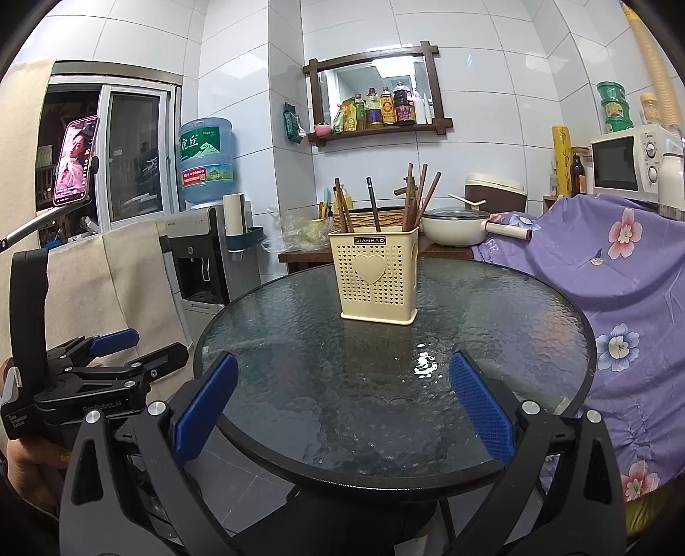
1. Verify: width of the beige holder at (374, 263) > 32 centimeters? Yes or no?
No
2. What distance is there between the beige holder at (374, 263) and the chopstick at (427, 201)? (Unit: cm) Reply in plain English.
Measured in 3D, the distance from the beige holder at (374, 263) to the chopstick at (427, 201) is 14.0 centimeters.
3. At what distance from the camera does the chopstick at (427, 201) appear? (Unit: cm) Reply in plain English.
From the viewpoint of this photo, the chopstick at (427, 201) is 41.7 centimeters away.
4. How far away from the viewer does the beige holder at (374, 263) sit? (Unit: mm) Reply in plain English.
From the viewpoint of this photo, the beige holder at (374, 263) is 416 millimeters away.
